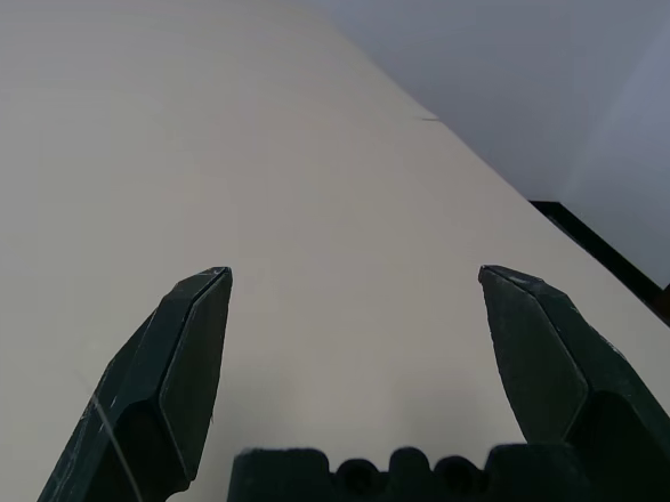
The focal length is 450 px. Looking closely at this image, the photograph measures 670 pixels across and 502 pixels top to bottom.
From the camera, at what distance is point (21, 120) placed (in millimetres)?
307

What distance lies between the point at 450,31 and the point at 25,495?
1317 mm

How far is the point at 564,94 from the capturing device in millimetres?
1446

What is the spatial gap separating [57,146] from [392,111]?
0.34 metres

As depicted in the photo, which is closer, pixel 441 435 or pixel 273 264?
pixel 441 435

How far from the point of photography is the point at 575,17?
1.28 meters

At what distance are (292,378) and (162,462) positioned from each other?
100 mm

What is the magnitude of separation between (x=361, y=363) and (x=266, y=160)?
0.19m

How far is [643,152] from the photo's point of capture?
61.99 inches

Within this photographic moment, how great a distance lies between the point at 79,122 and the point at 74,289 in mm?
183

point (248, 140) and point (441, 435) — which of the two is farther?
point (248, 140)

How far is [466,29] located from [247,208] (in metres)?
1.16

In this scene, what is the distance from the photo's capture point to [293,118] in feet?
1.37

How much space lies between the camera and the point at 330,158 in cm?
36.3

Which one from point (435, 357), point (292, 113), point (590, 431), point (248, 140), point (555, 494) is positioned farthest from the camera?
point (292, 113)

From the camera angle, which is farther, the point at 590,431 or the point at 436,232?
the point at 436,232

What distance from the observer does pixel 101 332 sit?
0.586 feet

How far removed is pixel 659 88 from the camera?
58.47 inches

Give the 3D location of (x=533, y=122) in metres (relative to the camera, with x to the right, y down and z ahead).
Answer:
(0.648, -0.419, 1.488)

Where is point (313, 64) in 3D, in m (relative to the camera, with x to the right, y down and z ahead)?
(-0.028, -0.242, 0.585)

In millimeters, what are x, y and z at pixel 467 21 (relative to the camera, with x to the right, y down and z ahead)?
(347, -604, 1194)

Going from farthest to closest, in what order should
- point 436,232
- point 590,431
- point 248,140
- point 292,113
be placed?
point 292,113 → point 248,140 → point 436,232 → point 590,431

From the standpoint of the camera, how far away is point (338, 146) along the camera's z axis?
1.269 ft
